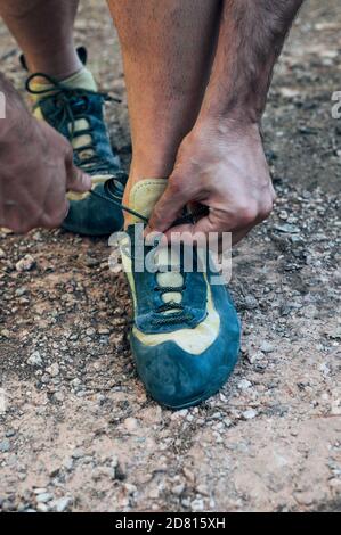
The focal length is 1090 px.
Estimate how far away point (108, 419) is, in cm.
96.9
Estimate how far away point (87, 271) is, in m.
1.148
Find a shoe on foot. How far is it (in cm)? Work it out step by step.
Pixel: (178, 318)
Edges: (139, 183), (199, 402)
Size in the image = sqrt((199 - 139)**2 + (402 - 183)**2) = 227 px
True size ~ 20.5 cm
Depth = focal length * true size / size in the image = 1090 * 20.5 / 227 = 98.4 cm
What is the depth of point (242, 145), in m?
0.961
